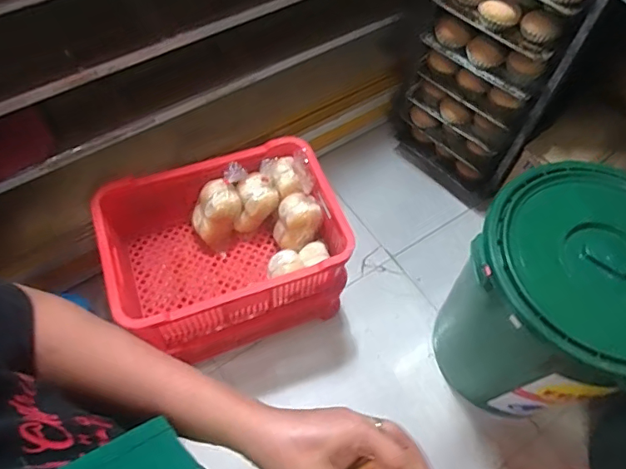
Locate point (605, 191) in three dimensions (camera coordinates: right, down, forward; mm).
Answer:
(575, -84, 956)

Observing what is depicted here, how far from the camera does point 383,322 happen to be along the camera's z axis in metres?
1.387

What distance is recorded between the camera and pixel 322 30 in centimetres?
136.8

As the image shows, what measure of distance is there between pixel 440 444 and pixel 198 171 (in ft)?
2.965

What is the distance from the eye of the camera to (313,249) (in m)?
1.201

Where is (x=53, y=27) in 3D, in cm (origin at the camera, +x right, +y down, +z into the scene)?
(-52.6, -41.9, 98.6)

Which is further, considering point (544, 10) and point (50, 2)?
point (544, 10)

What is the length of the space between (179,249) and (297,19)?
676mm

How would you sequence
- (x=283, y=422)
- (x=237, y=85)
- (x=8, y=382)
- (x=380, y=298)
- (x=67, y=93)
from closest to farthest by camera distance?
(x=8, y=382) < (x=283, y=422) < (x=67, y=93) < (x=237, y=85) < (x=380, y=298)

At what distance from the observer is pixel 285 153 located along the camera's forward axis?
3.996ft

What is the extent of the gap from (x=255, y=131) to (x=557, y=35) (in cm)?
87.4

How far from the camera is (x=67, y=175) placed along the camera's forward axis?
1197mm

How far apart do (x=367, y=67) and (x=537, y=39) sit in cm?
54.8

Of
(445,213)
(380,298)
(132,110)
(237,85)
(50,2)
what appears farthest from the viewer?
(445,213)

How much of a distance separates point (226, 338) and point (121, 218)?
0.387 meters

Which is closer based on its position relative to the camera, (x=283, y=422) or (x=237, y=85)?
(x=283, y=422)

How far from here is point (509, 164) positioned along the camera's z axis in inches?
55.51

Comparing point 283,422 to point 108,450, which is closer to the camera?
point 108,450

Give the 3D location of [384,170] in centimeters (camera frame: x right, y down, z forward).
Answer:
(24.4, -21.9, 166.9)

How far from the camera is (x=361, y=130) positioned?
1.672m

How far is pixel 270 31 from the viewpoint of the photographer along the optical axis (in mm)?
1254

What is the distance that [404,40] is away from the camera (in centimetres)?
153.6

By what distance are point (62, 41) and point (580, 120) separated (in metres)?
1.381
